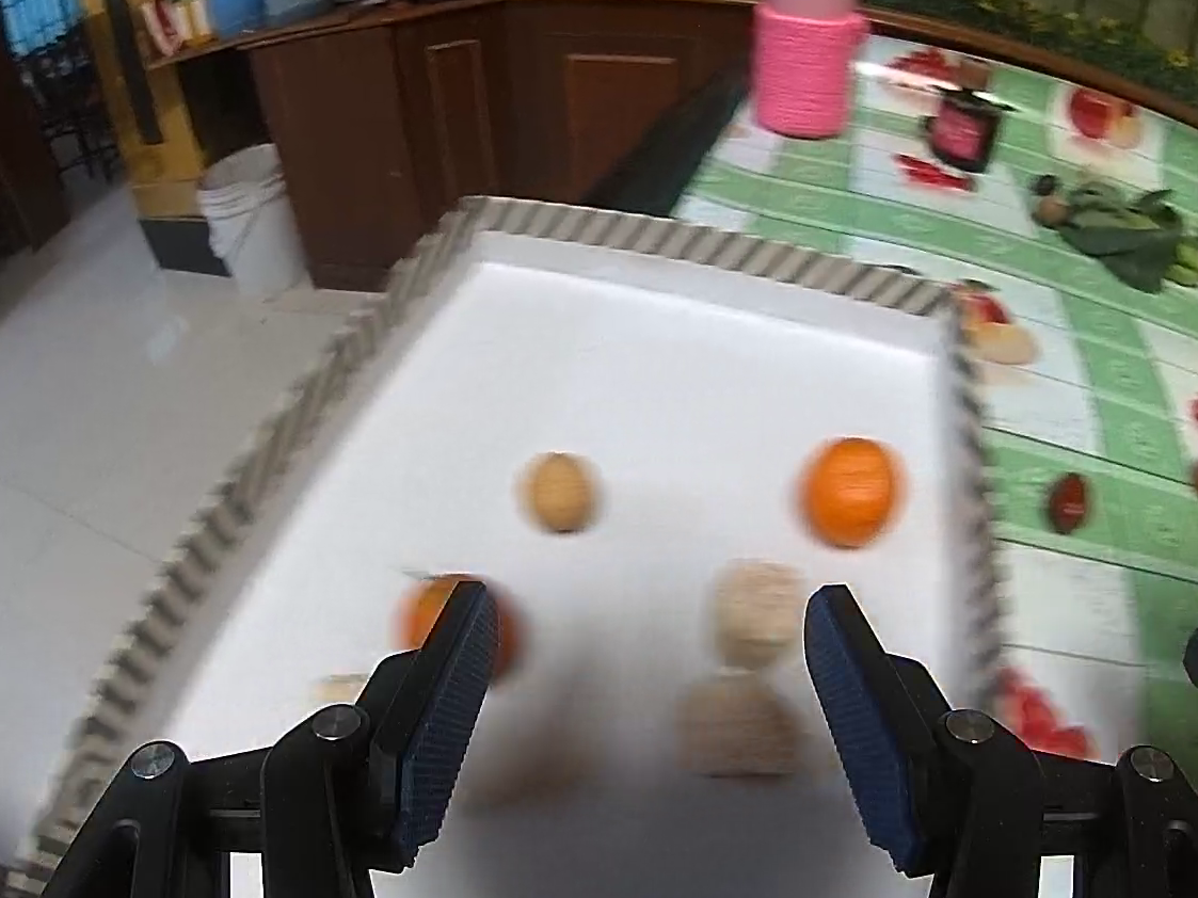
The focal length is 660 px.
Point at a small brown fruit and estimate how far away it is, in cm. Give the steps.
Pixel: (558, 492)
Endpoints: (516, 493), (599, 493)
Size in pixels = 599 − 516 = 83 px
Real size ≈ 2.5 cm
Depth = focal length × real size / size in pixels = 660 × 2.5 / 83 = 19.9 cm
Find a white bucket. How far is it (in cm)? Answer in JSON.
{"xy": [252, 214], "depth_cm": 143.6}
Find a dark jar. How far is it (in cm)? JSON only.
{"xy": [965, 130], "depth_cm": 42.9}
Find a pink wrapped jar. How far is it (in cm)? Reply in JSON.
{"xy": [807, 32], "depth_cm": 40.0}
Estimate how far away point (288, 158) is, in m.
1.324
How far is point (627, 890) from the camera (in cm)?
13.6
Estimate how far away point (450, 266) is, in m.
0.275
